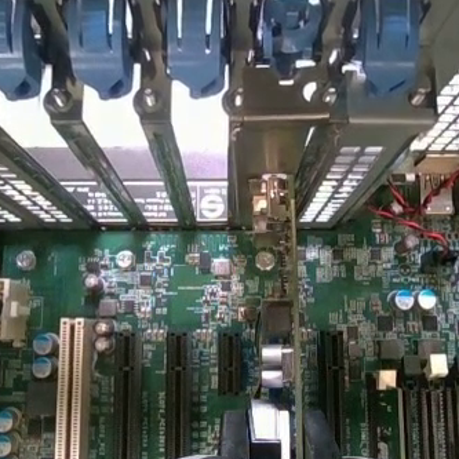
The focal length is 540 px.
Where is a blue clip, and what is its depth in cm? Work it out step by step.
Pixel: (102, 37)
Edges: (69, 47), (129, 42)
Size in the image = sqrt((129 - 69)^2 + (47 - 42)^2) = 60 px
Actual size: about 1.2 cm
Depth = focal length * actual size / size in the image = 540 * 1.2 / 60 = 10.8 cm
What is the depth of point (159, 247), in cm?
22.9
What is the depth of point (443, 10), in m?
0.110
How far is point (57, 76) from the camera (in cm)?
12.2
